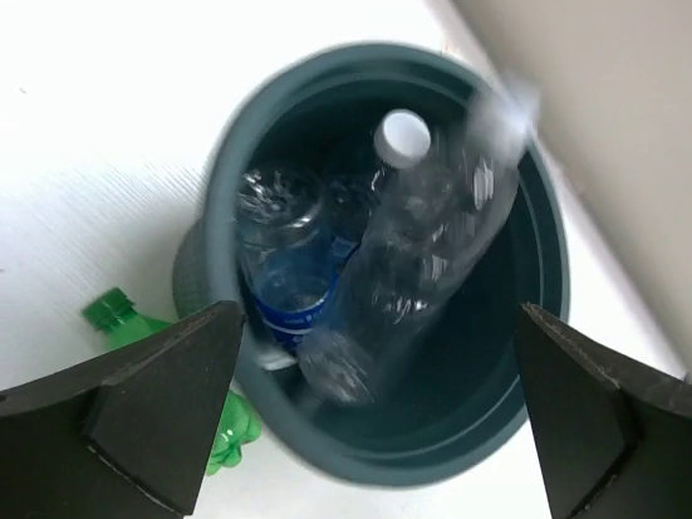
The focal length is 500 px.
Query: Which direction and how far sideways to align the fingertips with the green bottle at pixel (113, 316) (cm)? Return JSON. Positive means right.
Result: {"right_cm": -19.8}
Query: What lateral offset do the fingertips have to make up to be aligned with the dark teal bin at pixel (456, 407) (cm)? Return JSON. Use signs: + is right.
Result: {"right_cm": 4.5}
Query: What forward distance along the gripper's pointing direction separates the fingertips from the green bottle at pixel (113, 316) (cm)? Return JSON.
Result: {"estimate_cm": 11.0}
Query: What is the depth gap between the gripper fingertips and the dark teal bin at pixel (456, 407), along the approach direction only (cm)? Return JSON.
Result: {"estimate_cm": 4.1}
